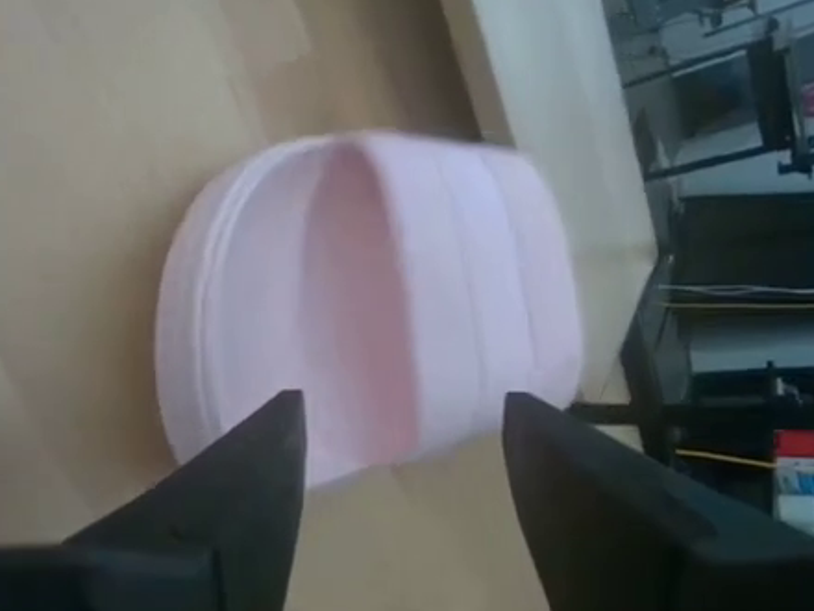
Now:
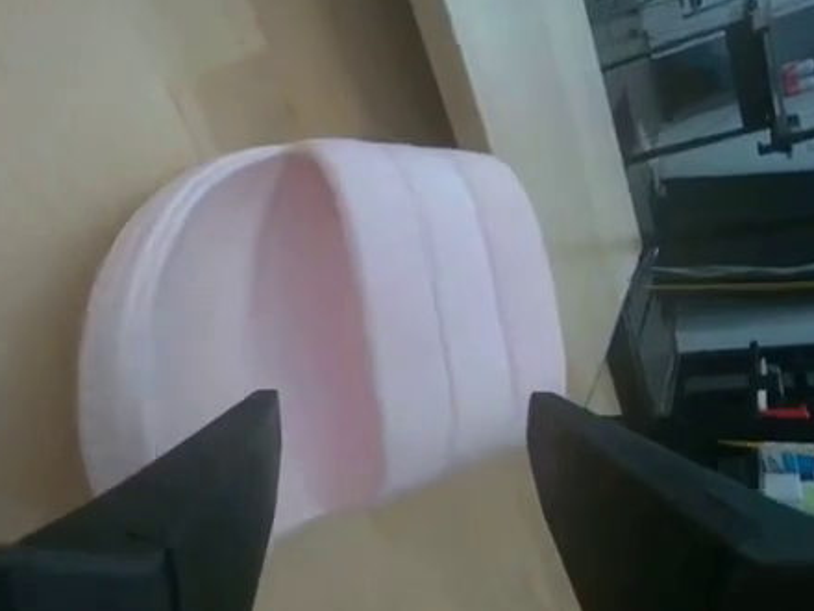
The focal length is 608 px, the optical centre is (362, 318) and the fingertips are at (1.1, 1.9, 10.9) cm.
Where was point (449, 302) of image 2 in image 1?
[480, 287]
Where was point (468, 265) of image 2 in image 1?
[498, 253]
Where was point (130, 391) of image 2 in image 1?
[202, 363]
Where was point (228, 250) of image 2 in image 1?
[282, 235]
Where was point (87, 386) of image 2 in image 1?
[162, 357]
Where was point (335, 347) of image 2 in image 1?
[378, 323]
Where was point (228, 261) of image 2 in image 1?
[283, 245]
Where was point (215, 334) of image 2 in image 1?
[271, 309]
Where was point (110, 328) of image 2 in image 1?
[182, 304]
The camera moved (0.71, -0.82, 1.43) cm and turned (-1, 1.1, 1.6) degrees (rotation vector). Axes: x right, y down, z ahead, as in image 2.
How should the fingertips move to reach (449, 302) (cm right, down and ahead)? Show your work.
Match in image 1: (480, 287)
Lens distortion: small
With the camera's turn undone = (480, 287) rotated by (1, -1.1, -1.6) degrees = (467, 273)
Shift in y = 273 - 302 = -29 px
Pixels from centre = 273 - 318 = -45 px
Depth = (focal length * move down - pixels from centre * move ahead) / shift = (608 * (-0.82) - (-45) * 1.43) / (-29) = (-498.56 - (-64.35)) / (-29) = -434.21 / (-29) = 15.0 cm
Right of the camera = (x - centre x) * depth / focal length = (449 - 362) * 15.0 / 608 = 2.1 cm
Down from the camera = (y - centre y) * depth / focal length = (302 - 318) * 15.0 / 608 = -0.4 cm
Offset = (right, down, depth) - fingertips = (2.1, -0.4, 15.0) - (1.1, 1.9, 10.9) = (1.0, -2.3, 4.1) cm
Is that point where the fingertips would close? no
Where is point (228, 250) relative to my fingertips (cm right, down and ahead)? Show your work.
Match in image 1: (282, 235)
Lens distortion: small
With the camera's turn undone = (282, 235) rotated by (1, -1.1, -1.6) degrees = (267, 226)
Shift in x = 267 - 228 = 39 px
Pixels from centre = 267 - 362 = -95 px
Depth = (focal length * move right - pixels from centre * move ahead) / shift = (608 * 0.71 - (-95) * 1.43) / 39 = (431.68 - (-135.85)) / 39 = 567.53 / 39 = 14.6 cm
Right of the camera = (x - centre x) * depth / focal length = (228 - 362) * 14.6 / 608 = -3.2 cm
Down from the camera = (y - centre y) * depth / focal length = (250 - 318) * 14.6 / 608 = -1.6 cm
Offset = (right, down, depth) - fingertips = (-3.2, -1.6, 14.6) - (1.1, 1.9, 10.9) = (-4.3, -3.5, 3.7) cm
Is that point where the fingertips would close? no
